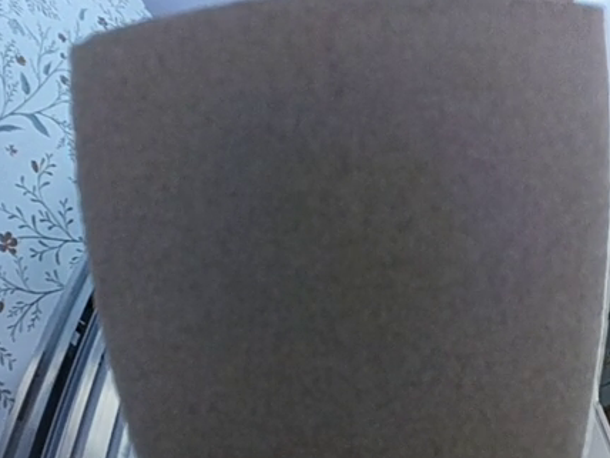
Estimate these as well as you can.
Looking through the camera, the spot at 27,84 is about 378 millimetres away.
The scene depth at the spot at 428,160 is 44 millimetres.
Measured from the camera, the spot at 592,174 is 41 millimetres away.
